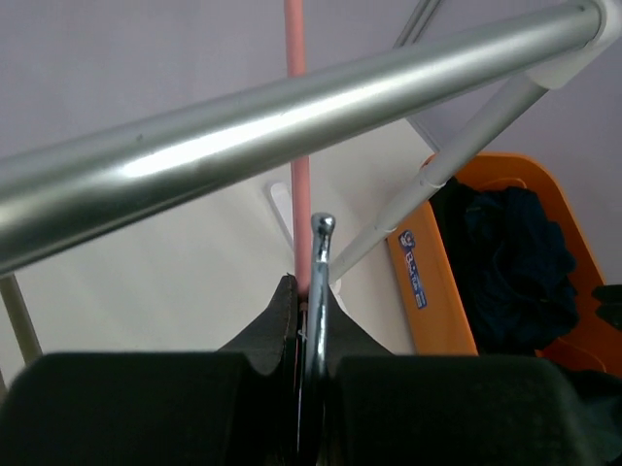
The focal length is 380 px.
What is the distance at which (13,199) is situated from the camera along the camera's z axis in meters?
0.069

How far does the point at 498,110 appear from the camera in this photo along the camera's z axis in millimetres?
222

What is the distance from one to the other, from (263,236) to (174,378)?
1.925ft

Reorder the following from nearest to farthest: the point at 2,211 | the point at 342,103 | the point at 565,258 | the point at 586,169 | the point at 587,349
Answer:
the point at 2,211 < the point at 342,103 < the point at 565,258 < the point at 587,349 < the point at 586,169

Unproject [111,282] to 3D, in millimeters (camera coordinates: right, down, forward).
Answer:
(-278, 64, 520)

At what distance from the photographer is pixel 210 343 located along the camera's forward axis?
1.727 ft

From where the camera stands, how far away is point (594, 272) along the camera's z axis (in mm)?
571

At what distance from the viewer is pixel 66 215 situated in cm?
7.3

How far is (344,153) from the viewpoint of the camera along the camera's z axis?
73.7cm

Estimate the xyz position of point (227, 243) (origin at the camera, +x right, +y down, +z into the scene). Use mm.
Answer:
(-132, 10, 593)

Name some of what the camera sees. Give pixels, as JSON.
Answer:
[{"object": "pink bar", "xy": [295, 49]}]

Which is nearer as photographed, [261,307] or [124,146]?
[124,146]

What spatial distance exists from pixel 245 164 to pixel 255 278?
0.506 m

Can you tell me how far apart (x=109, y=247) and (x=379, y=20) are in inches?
24.34

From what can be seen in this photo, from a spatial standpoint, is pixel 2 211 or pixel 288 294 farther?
pixel 288 294

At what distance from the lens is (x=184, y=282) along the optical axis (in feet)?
1.800

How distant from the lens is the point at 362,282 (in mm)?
633

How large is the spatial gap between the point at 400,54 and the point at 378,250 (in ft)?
1.866
